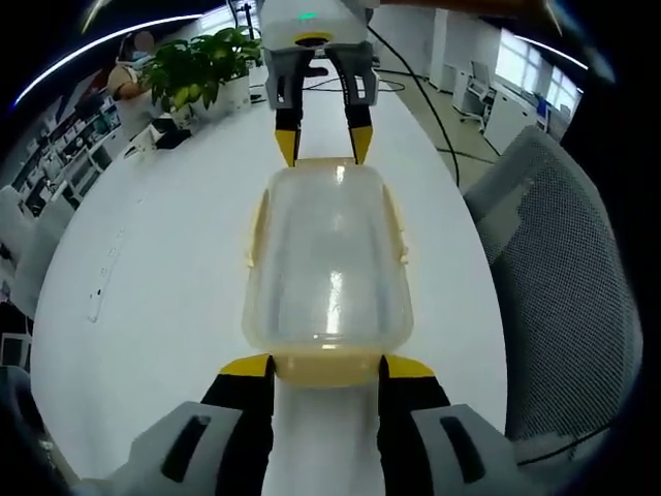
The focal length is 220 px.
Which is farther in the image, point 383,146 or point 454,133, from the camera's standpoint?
point 454,133

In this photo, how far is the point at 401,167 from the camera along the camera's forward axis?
0.313 meters

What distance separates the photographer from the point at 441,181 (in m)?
0.296

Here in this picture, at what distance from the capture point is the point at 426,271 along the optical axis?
0.216 meters

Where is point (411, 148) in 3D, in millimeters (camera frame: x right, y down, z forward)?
(156, -198, 349)

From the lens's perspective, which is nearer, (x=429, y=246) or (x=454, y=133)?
(x=429, y=246)

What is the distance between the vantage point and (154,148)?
0.440 meters

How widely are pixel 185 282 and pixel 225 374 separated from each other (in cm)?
18.7

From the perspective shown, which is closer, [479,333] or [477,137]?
[479,333]

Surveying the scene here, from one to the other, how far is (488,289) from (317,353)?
0.211 meters

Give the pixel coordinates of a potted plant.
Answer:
(195, 62)

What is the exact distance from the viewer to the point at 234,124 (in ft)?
1.480

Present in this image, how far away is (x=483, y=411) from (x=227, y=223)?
14.53 inches

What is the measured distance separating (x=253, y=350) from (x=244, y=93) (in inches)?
25.54

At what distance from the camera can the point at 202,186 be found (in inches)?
12.37

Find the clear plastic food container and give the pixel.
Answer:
[328, 264]

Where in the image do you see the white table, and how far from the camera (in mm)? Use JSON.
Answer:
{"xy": [155, 279], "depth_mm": 222}

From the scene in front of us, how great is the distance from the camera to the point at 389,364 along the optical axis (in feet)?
0.311

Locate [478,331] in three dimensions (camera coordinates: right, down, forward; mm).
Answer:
(156, 78, 176)

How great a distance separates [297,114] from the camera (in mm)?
172
